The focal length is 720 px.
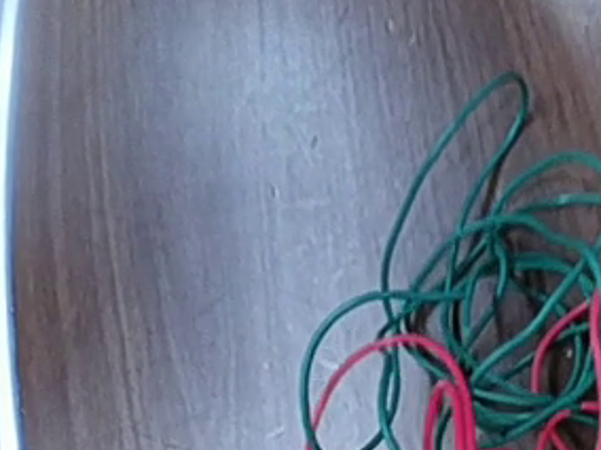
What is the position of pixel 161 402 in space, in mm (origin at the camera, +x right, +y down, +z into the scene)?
(-45, 56, 223)

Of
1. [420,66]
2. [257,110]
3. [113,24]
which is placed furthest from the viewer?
[113,24]

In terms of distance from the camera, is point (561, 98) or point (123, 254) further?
point (123, 254)

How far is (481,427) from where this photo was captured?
0.566 feet

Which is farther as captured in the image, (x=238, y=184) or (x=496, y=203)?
(x=238, y=184)

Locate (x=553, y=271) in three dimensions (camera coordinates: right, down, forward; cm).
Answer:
(6.5, 1.2, 17.6)

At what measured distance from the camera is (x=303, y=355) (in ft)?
0.663

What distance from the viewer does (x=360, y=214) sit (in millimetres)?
204

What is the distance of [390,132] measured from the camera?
0.204 m

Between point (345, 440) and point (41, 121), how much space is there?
16.9 centimetres

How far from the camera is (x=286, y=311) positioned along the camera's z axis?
20.9 centimetres

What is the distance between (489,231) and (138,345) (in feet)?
0.390

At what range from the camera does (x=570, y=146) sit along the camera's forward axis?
0.180m

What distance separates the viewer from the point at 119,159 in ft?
0.813

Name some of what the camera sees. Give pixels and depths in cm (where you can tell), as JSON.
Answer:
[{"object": "tabletop", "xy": [195, 30], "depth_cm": 24.4}, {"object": "cables", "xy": [534, 305]}]

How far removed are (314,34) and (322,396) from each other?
0.361 ft

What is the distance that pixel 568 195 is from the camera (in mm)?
178

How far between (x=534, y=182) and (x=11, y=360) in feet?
0.647
